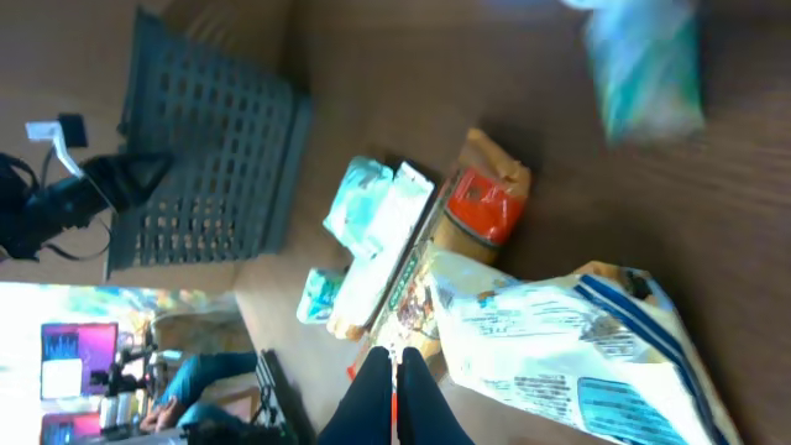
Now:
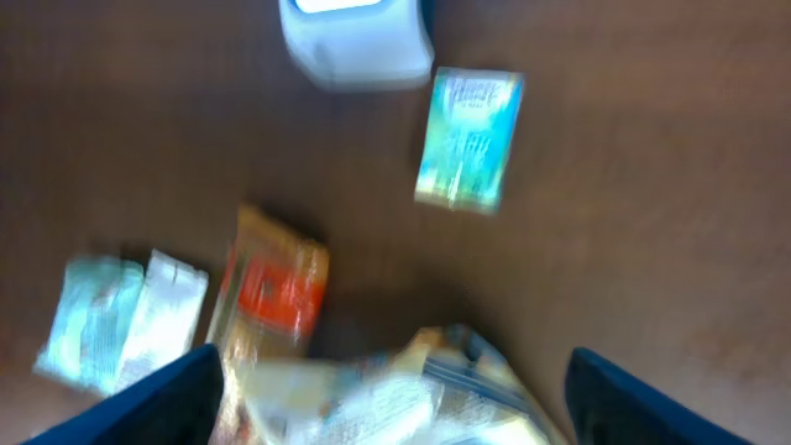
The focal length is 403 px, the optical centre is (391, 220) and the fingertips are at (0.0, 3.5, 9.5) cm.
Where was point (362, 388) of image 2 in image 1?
[519, 288]
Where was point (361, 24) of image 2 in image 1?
out of view
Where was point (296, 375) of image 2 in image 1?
[471, 267]
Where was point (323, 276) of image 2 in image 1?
[522, 194]
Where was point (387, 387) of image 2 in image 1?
[543, 293]
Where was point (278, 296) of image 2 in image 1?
[479, 201]
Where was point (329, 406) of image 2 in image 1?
[487, 293]
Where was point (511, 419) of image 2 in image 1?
[658, 360]
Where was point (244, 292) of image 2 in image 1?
[454, 194]
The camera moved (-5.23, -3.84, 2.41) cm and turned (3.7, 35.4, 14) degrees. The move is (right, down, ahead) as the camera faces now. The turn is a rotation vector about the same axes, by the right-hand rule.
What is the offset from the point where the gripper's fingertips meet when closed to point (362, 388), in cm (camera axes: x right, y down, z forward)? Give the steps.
In image 1: (519, 288)
Lens distortion: small
Corrected for the turn = (519, 288) rotated by (-3.7, -35.4, -14) degrees = (281, 313)
Disparity in x = 281 - 362 = -81 px
Pixels from centre = 281 - 391 = -110 px
Depth = (focal length · move right - pixels from centre · move ahead) / disparity = (403 · (-5.23) - (-110) · 2.41) / (-81) = (-2107.69 - (-265.1)) / (-81) = -1842.59 / (-81) = 22.7 cm
Right of the camera = (x - centre x) · depth / focal length = (362 - 391) · 22.7 / 403 = -1.6 cm
Down from the camera = (y - centre y) · depth / focal length = (388 - 220) · 22.7 / 403 = 9.5 cm
Offset = (right, down, depth) - fingertips = (-1.6, 9.5, 22.7) - (0.0, 3.5, 9.5) = (-1.6, 6.0, 13.2) cm
Would the fingertips close on that exact spot? no
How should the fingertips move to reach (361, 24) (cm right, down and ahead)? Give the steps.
In image 1: out of view, so can't triangulate
Depth by eye ≈ 23.2 cm
Right of the camera = (x - centre x) · depth / focal length = (361 - 391) · 23.2 / 403 = -1.7 cm
Down from the camera = (y - centre y) · depth / focal length = (24 - 220) · 23.2 / 403 = -11.3 cm
Offset = (right, down, depth) - fingertips = (-1.7, -11.3, 23.2) - (0.0, 3.5, 9.5) = (-1.7, -14.8, 13.7) cm
Would the fingertips close on that exact spot? no
